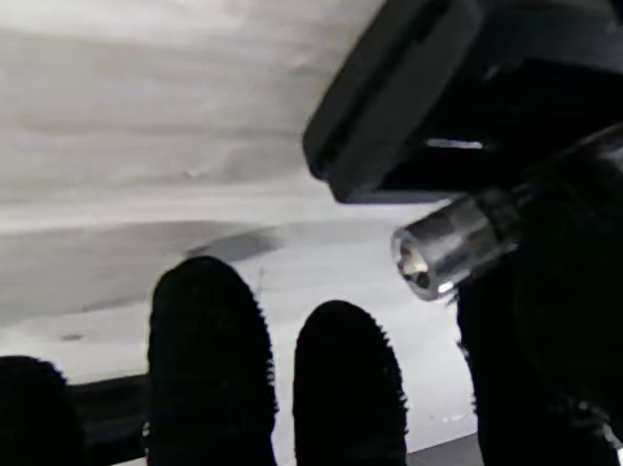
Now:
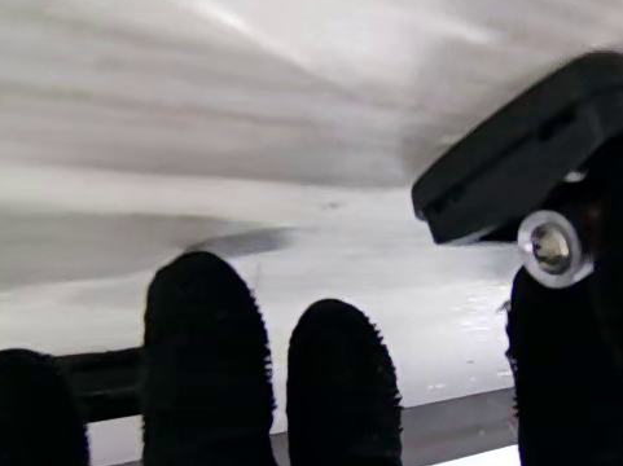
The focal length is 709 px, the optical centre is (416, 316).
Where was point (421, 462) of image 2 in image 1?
out of view
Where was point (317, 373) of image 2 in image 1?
on the gripper
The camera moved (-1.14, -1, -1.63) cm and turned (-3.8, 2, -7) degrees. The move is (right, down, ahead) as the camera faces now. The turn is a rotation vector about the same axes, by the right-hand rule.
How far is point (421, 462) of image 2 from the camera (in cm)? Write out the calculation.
Same point in image 1: out of view, so can't triangulate
Depth ~ 55.5 cm
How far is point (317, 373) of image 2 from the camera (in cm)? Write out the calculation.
Same point in image 1: it moves with the camera, so can't triangulate
Depth ~ 10.8 cm
